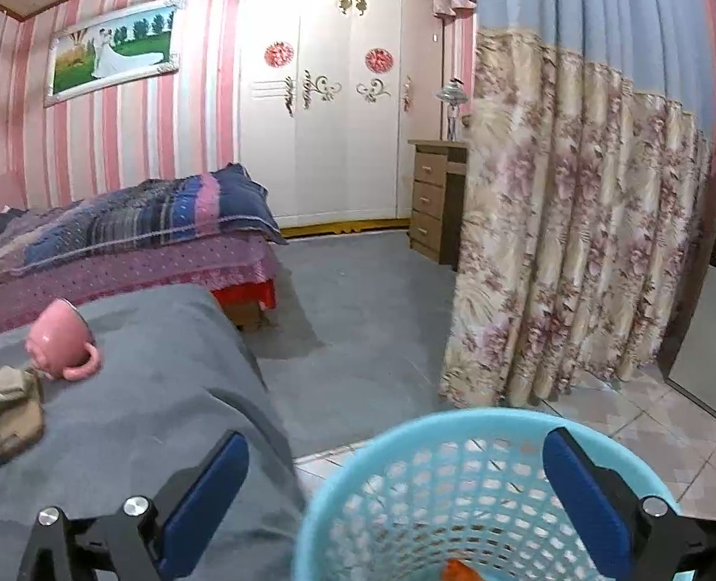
dist the surface at [312, 61] to the surface at [194, 204] = 174.9 cm.
how much farther the surface at [312, 61] is than the surface at [422, 479] = 198.4 cm.
est. distance the surface at [392, 410] to the surface at [341, 74] = 239.6 cm.
the surface at [348, 29] depth value = 221.6 cm.
further back: the surface at [392, 410] or the surface at [194, 204] = The surface at [194, 204].
measured distance the surface at [422, 479] to the surface at [241, 364] = 23.4 cm.
